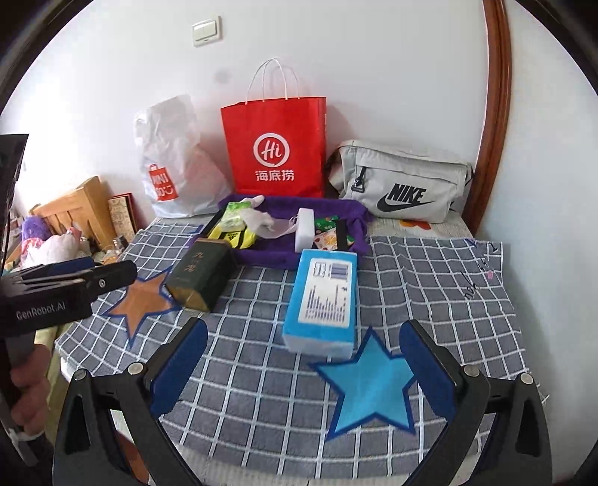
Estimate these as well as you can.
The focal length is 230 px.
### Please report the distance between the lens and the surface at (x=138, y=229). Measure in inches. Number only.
33.6

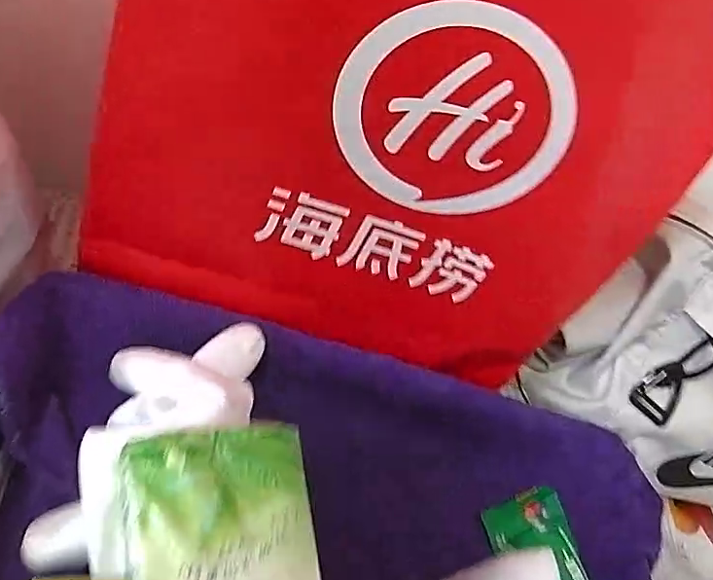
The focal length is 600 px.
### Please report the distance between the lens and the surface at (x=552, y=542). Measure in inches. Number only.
11.3

